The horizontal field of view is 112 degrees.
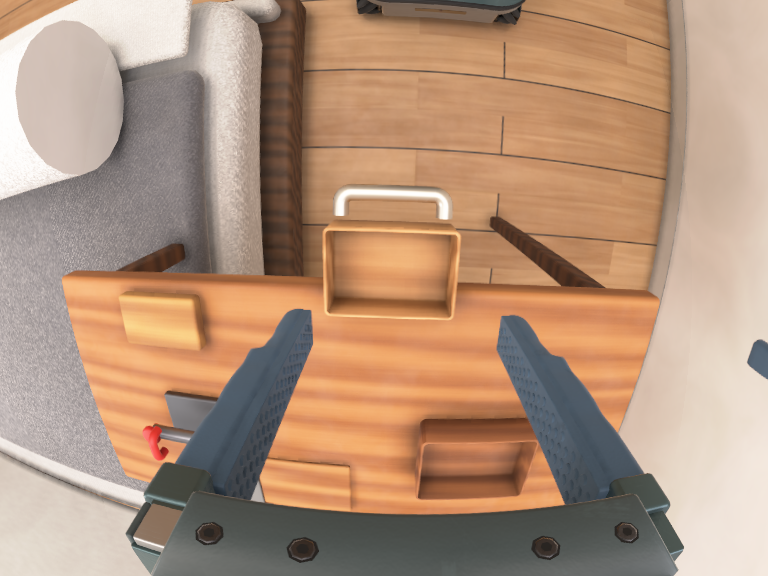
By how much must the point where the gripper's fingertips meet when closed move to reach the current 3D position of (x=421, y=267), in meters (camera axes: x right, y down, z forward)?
(0.031, -0.040, 0.253)

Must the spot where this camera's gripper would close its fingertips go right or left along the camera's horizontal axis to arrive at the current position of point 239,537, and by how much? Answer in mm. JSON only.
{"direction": "left", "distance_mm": 32}

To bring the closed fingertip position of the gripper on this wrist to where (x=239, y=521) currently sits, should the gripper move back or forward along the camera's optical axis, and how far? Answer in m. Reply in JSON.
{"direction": "back", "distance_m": 0.115}

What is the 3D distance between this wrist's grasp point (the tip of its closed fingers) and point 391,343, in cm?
29.1

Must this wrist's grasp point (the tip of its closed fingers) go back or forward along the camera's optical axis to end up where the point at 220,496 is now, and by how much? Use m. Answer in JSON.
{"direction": "back", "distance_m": 0.110}

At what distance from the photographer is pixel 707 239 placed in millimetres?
901

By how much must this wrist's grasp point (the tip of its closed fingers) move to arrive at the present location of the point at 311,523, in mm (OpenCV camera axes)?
(-21, 19, -114)

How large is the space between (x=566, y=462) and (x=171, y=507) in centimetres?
9.3

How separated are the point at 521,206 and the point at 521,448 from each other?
0.850m

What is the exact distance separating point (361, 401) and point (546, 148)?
0.992 m

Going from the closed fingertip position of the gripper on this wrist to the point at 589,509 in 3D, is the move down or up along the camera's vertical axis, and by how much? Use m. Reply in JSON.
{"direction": "down", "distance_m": 0.020}

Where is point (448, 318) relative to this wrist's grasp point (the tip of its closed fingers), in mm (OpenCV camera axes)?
(55, 12, 220)

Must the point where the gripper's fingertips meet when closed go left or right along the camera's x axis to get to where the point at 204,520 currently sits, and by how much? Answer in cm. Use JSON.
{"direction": "left", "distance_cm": 3.8}

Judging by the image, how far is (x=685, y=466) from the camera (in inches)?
35.22

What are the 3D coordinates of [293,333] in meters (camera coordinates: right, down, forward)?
(-0.034, 0.017, 0.142)

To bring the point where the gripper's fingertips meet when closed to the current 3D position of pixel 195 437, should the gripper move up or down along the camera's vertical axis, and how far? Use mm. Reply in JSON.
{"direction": "down", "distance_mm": 18}

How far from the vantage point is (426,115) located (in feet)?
3.534

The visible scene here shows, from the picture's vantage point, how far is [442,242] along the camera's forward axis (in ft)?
1.345

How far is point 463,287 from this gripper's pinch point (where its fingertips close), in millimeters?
288

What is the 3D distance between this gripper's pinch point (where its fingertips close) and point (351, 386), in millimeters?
330
